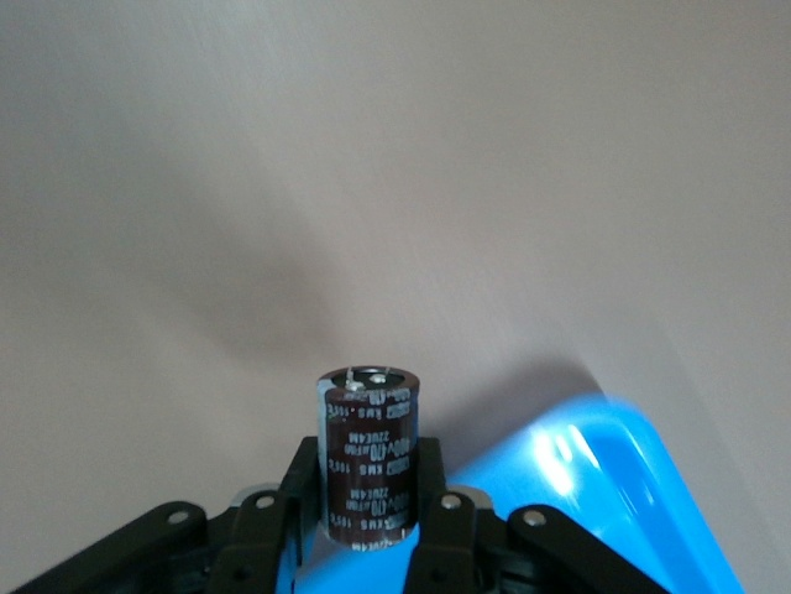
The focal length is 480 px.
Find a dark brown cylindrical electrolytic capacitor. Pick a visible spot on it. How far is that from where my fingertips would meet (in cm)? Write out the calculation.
Where the fingertips would meet: at (369, 483), depth ≈ 16.4 cm
Dark brown cylindrical electrolytic capacitor: at (368, 460), depth ≈ 12.9 cm
Ahead = object depth - fingertip depth = 12.9 - 16.4 = -3.5 cm
Right of the fingertips ≈ 0.2 cm
Down from the fingertips ≈ -1.9 cm
Total distance = √(ahead² + right² + down²) = √((-3.5)² + 0.2² + (-1.9)²) = 4.0 cm
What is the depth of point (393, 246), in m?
0.218
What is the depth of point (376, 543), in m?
0.133
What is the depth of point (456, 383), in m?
0.234
